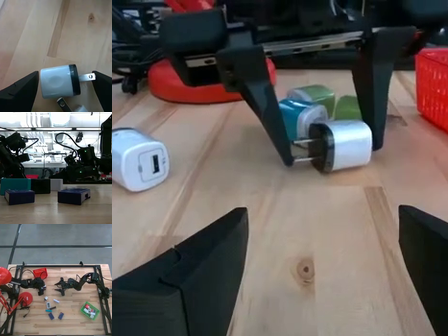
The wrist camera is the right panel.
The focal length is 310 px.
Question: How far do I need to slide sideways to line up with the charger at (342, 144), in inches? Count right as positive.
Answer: +0.6

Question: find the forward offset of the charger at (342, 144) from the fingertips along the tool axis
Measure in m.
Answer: 0.094

